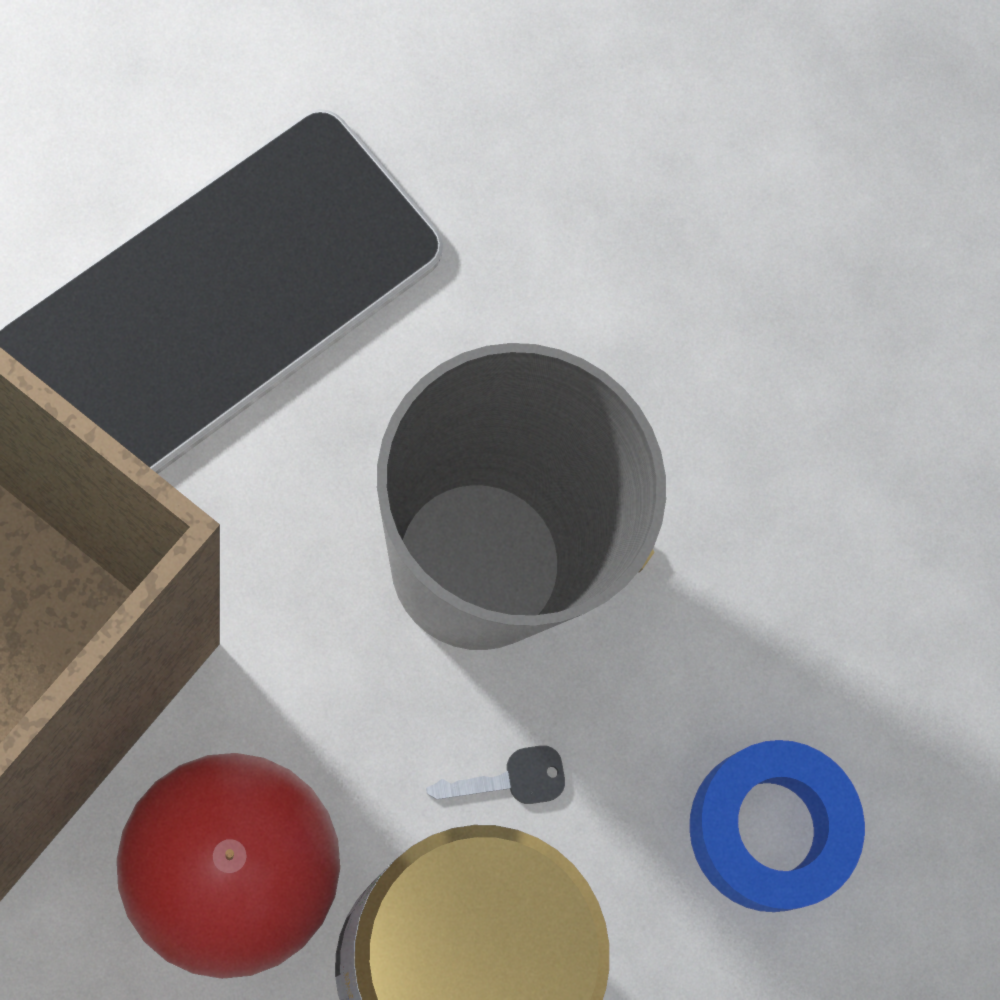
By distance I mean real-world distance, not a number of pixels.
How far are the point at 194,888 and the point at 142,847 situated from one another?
23 millimetres

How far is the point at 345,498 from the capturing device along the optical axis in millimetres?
715

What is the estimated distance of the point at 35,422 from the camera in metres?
0.558

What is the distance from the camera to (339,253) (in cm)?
73.0

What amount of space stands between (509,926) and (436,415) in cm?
16.5

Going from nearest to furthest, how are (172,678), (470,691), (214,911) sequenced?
1. (214,911)
2. (172,678)
3. (470,691)

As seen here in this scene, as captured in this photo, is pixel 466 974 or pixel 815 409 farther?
pixel 815 409

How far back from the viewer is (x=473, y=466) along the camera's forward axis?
2.302 ft

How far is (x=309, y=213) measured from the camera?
28.83 inches

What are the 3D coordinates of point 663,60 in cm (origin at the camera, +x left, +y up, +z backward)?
(-6.3, 17.0, -77.7)

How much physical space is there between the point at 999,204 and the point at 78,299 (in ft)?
1.158

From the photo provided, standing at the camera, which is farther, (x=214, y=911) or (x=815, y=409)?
(x=815, y=409)

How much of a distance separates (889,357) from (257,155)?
0.248m

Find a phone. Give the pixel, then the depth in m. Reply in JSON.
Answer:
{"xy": [228, 290], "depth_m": 0.721}

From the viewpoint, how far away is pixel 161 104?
0.744 m

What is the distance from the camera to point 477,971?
571mm

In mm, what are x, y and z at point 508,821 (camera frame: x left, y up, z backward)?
(-3, -111, -693)

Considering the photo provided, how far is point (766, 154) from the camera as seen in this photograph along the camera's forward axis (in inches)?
30.41
